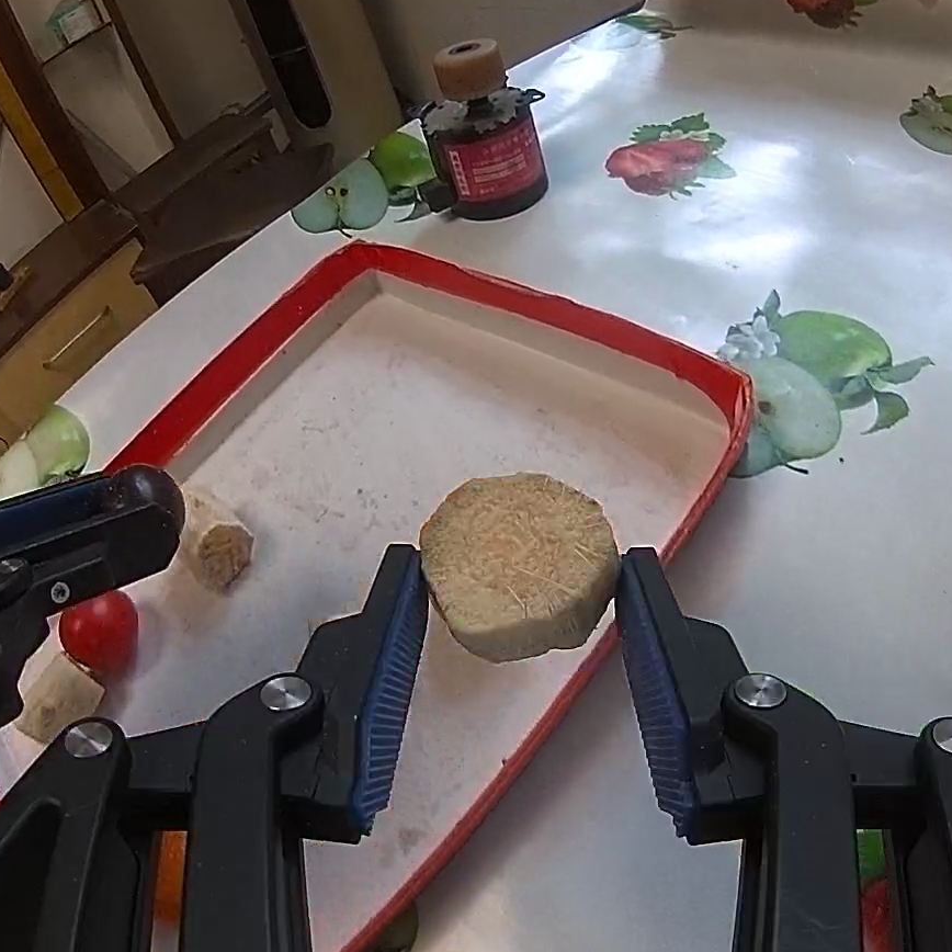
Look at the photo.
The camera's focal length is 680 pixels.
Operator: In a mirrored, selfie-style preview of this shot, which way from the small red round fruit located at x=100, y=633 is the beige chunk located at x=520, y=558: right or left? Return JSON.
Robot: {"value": "left"}
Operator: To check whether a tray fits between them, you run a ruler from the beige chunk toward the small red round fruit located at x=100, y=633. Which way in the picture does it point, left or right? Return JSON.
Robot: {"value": "left"}
